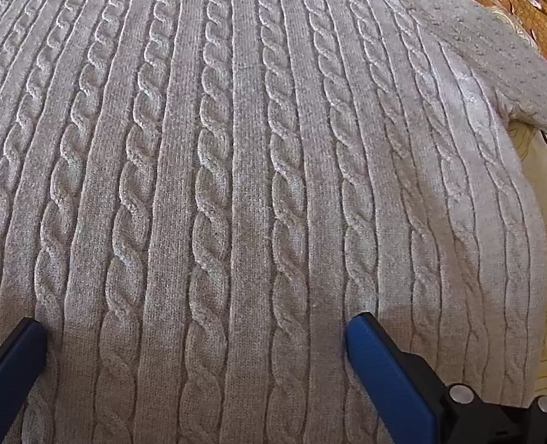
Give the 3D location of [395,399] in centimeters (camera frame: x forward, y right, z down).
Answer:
(8.0, 3.3, 4.4)

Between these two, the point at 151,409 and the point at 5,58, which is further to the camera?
the point at 5,58

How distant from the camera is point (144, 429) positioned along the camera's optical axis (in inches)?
3.45

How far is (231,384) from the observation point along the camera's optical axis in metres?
0.098

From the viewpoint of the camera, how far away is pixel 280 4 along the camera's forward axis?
0.586 feet

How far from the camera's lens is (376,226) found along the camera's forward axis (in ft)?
0.429

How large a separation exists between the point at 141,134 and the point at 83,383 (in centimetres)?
9.2

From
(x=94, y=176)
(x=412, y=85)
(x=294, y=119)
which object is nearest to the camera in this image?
(x=94, y=176)

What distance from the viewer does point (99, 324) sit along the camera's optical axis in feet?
0.319

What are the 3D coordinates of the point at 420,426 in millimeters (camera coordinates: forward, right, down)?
(67, 36, 45)

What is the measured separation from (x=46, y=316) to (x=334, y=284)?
0.310 feet

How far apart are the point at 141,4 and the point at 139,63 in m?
0.053

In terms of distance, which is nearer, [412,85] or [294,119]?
[294,119]

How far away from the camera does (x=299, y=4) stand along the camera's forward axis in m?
0.180

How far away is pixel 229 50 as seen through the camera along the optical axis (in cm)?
15.4

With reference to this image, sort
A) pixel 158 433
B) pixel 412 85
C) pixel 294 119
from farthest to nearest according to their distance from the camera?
pixel 412 85 → pixel 294 119 → pixel 158 433

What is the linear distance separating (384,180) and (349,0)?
12.9 centimetres

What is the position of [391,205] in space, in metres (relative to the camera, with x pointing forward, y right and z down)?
(0.135, 0.046, -0.006)

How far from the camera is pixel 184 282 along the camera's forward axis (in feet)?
0.356

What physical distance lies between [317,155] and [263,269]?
2.00 inches

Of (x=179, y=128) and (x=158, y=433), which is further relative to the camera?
(x=179, y=128)

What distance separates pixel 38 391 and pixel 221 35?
0.556 feet

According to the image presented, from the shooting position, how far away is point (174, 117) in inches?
5.24
